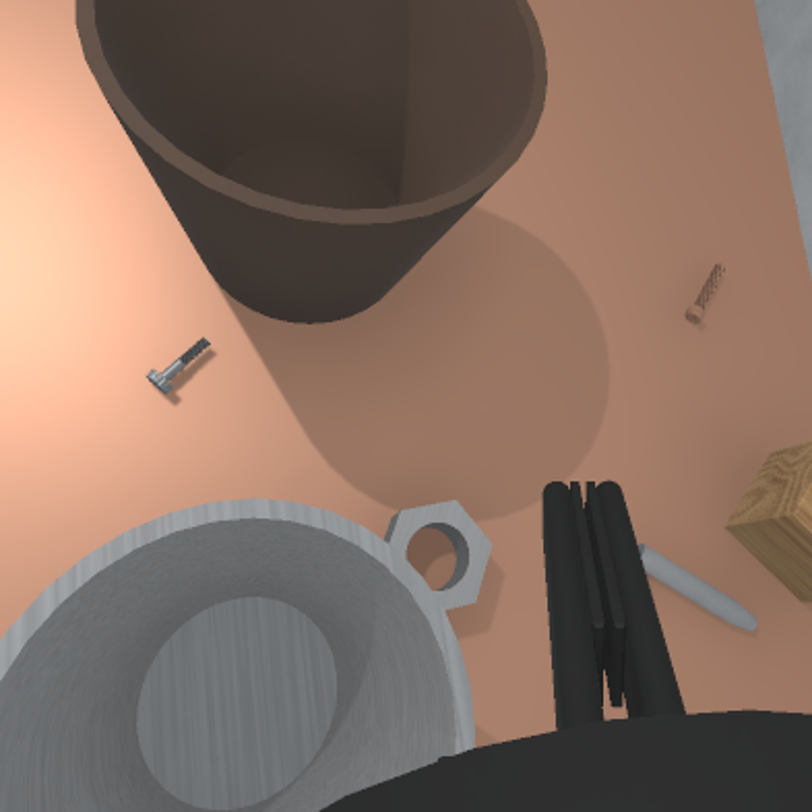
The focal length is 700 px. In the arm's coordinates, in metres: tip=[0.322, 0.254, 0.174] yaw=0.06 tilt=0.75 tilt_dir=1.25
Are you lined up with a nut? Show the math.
Nut: at (461, 542)
Spot straight below the gripper: (442, 553)
Error right in the picture ≈ 0.003 m
Error up in the picture ≈ 0.002 m
Picture right, in the arm's axes = (cos(yaw), sin(yaw)) = (cos(0.06), sin(0.06)) = (0.998, 0.060)
Picture up, in the arm's axes = (-sin(yaw), cos(yaw)) = (-0.060, 0.998)
Move = error right × picture right + error up × picture up = 0.003 × (0.998, 0.060) + 0.002 × (-0.060, 0.998) = (0.003, 0.002) m
New position = tip + move = (0.322, 0.254) + (0.003, 0.002) = (0.325, 0.256) m
Distance to move = √(0.003² + 0.002²) = 0.004 m
Lined up (within 0.02 m)? 0.004 < 0.02, so yes
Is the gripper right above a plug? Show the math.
Plug: at (695, 589)
Spot straight below the gripper: (442, 553)
Error right in the picture ≈ 0.074 m
Error up in the picture ≈ -0.008 m
Picture right, in the arm's axes = (cos(yaw), sin(yaw)) = (cos(0.06), sin(0.06)) = (0.998, 0.060)
Picture up, in the arm's axes = (-sin(yaw), cos(yaw)) = (-0.060, 0.998)
Move = error right × picture right + error up × picture up = 0.074 × (0.998, 0.060) + (-0.008) × (-0.060, 0.998) = (0.074, -0.004) m
New position = tip + move = (0.322, 0.254) + (0.074, -0.004) = (0.396, 0.250) m
Distance to move = √(0.074² + (-0.004)²) = 0.074 m
Lined up (within 0.02 m)? 0.074 ≥ 0.02, so no
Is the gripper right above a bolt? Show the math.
Bolt: at (176, 366)
Spot straight below the gripper: (442, 553)
Error right in the picture ≈ -0.073 m
Error up in the picture ≈ 0.044 m
Picture right, in the arm's axes = (cos(yaw), sin(yaw)) = (cos(0.06), sin(0.06)) = (0.998, 0.060)
Picture up, in the arm's axes = (-sin(yaw), cos(yaw)) = (-0.060, 0.998)
Move = error right × picture right + error up × picture up = -0.073 × (0.998, 0.060) + 0.044 × (-0.060, 0.998) = (-0.075, 0.040) m
New position = tip + move = (0.322, 0.254) + (-0.075, 0.040) = (0.247, 0.294) m
Distance to move = √((-0.075)² + 0.040²) = 0.085 m
Lined up (within 0.02 m)? 0.085 ≥ 0.02, so no
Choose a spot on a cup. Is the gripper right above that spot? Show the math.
Cup: at (213, 674)
Spot straight below the gripper: (442, 553)
Error right in the picture ≈ -0.054 m
Error up in the picture ≈ -0.028 m
Picture right, in the arm's axes = (cos(yaw), sin(yaw)) = (cos(0.06), sin(0.06)) = (0.998, 0.060)
Picture up, in the arm's axes = (-sin(yaw), cos(yaw)) = (-0.060, 0.998)
Move = error right × picture right + error up × picture up = -0.054 × (0.998, 0.060) + (-0.028) × (-0.060, 0.998) = (-0.052, -0.031) m
New position = tip + move = (0.322, 0.254) + (-0.052, -0.031) = (0.270, 0.223) m
Distance to move = √((-0.052)² + (-0.031)²) = 0.061 m
Lined up (within 0.02 m)? 0.061 ≥ 0.02, so no
